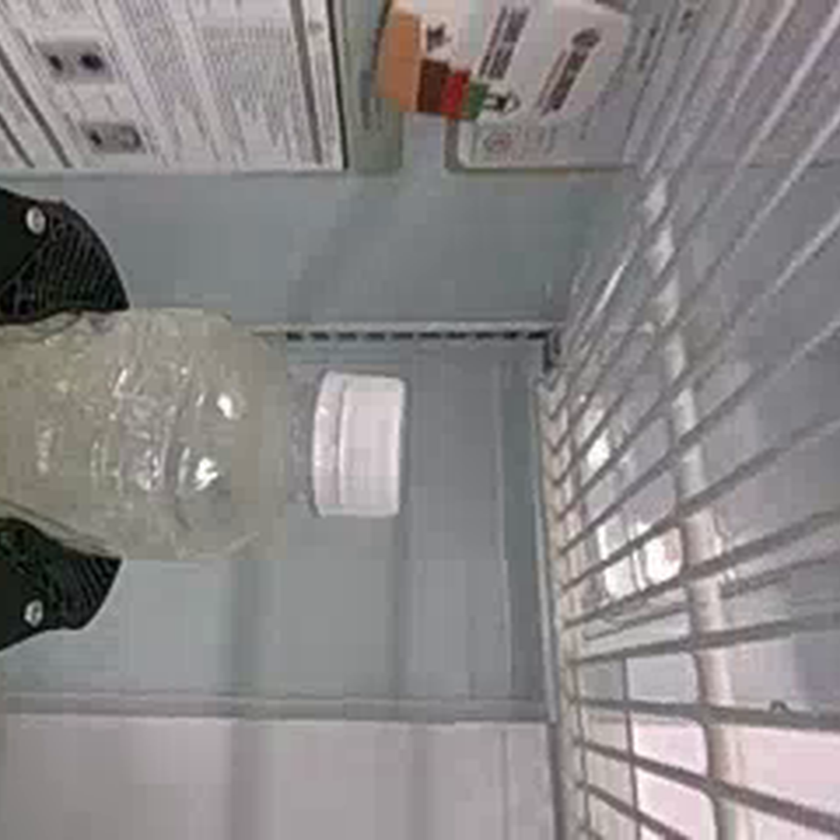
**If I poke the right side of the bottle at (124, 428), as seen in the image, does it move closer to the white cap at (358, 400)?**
No

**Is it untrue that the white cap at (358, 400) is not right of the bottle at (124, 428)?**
Yes

